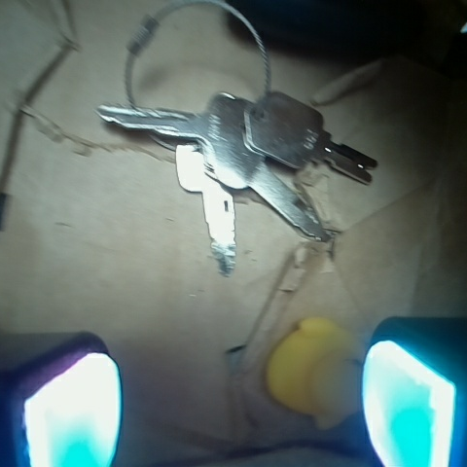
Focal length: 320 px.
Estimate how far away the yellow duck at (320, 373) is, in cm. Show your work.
Actual size ≈ 3.5 cm
Opposite edges: (296, 411), (348, 332)
Size in the image = √((348 - 296)² + (411 - 332)²) = 95 px
Distance from the camera = focal length · actual size / size in the image = 320 · 3.5 / 95 = 11.8 cm
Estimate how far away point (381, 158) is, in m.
0.128
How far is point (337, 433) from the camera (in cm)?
11.6
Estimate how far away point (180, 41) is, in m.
0.131
